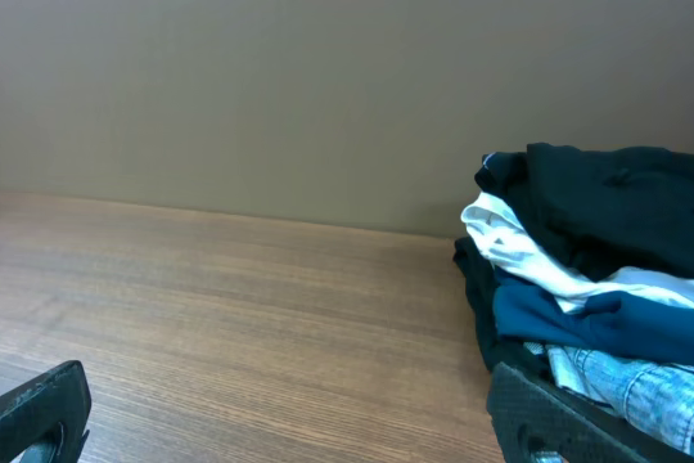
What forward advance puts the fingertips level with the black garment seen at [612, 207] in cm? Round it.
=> 22 centimeters
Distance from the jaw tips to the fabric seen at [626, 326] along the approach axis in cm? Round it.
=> 16 centimeters
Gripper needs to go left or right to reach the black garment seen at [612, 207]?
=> Right
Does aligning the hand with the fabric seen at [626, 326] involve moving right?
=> Yes
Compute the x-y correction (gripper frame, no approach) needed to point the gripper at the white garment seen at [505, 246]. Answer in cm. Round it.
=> Right 19 centimeters, down 10 centimeters
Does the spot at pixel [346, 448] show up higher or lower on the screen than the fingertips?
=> Lower
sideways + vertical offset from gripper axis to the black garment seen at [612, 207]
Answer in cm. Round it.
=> Right 24 centimeters, down 4 centimeters
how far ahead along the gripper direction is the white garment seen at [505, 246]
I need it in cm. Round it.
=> 27 centimeters
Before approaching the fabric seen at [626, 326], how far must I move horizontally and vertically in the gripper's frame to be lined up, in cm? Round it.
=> Right 23 centimeters, down 11 centimeters
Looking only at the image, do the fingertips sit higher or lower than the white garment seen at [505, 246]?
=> Lower
